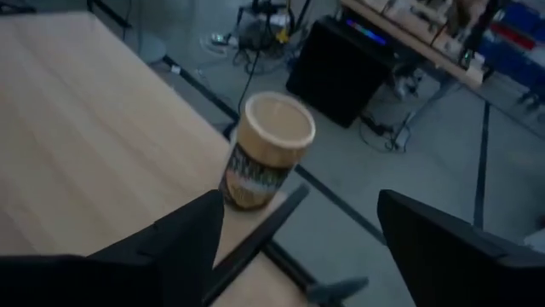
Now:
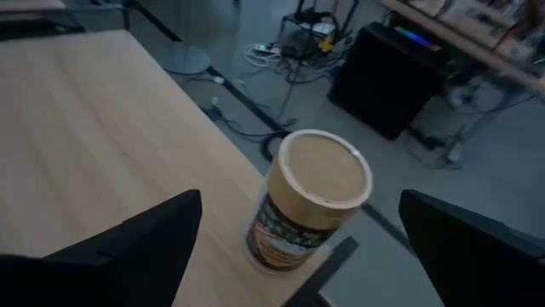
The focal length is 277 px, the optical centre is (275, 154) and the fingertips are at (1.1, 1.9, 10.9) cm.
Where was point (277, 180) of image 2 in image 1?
[244, 129]
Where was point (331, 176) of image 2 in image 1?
[285, 125]
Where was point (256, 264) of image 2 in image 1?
[227, 209]
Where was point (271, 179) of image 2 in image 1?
[239, 130]
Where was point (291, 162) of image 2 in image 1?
[255, 113]
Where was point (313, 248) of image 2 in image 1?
[272, 187]
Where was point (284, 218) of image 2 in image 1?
[251, 159]
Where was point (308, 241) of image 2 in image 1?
[269, 179]
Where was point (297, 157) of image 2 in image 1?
[259, 112]
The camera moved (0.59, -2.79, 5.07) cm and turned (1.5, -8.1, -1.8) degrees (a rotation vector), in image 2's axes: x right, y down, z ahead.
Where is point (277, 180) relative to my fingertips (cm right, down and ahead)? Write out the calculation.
Match in image 1: (244, 129)
Lens distortion: small
Without the rotation = (244, 129) rotated by (-1.5, 8.1, 1.8) degrees = (284, 136)
Parallax in y = 136 - 180 = -44 px
Pixels from centre = 136 - 154 = -18 px
Depth = (focal length × move down - pixels from centre × move ahead) / parallax = (277 × (-2.79) - (-18) × 5.07) / (-44) = (-772.83 - (-91.26)) / (-44) = -681.57 / (-44) = 15.5 cm
Right of the camera = (x - centre x) × depth / focal length = (277 - 275) × 15.5 / 277 = 0.1 cm
Down from the camera = (y - centre y) × depth / focal length = (180 - 154) × 15.5 / 277 = 1.5 cm
From the fingertips = (right, down, depth) - fingertips = (0.1, 1.5, 15.5) - (1.1, 1.9, 10.9) = (-1.0, -0.4, 4.6) cm
Between the fingers? no
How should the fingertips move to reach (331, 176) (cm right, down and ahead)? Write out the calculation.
Match in image 1: (285, 125)
Lens distortion: small
Without the rotation = (285, 125) rotated by (-1.5, 8.1, 1.8) degrees = (325, 133)
Parallax in y = 133 - 176 = -43 px
Pixels from centre = 133 - 154 = -21 px
Depth = (focal length × move down - pixels from centre × move ahead) / parallax = (277 × (-2.79) - (-21) × 5.07) / (-43) = (-772.83 - (-106.47)) / (-43) = -666.36 / (-43) = 15.5 cm
Right of the camera = (x - centre x) × depth / focal length = (331 - 275) × 15.5 / 277 = 3.1 cm
Down from the camera = (y - centre y) × depth / focal length = (176 - 154) × 15.5 / 277 = 1.2 cm
From the fingertips = (right, down, depth) - fingertips = (3.1, 1.2, 15.5) - (1.1, 1.9, 10.9) = (2.0, -0.7, 4.6) cm
Between the fingers? no
